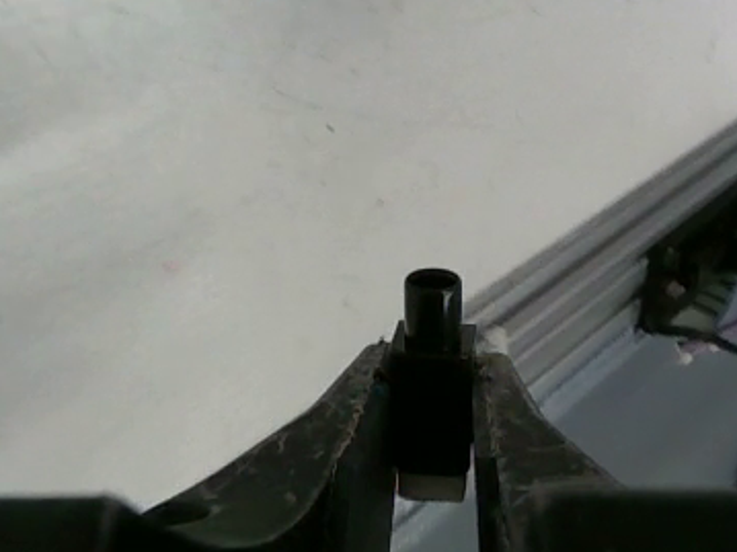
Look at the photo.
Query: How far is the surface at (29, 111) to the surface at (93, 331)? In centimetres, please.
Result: approximately 6.2cm
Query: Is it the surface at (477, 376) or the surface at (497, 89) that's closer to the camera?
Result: the surface at (477, 376)
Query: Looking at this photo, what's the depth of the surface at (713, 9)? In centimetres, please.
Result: approximately 36.9cm
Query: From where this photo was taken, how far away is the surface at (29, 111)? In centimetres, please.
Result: approximately 18.5cm
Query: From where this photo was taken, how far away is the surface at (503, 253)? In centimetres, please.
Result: approximately 34.1cm
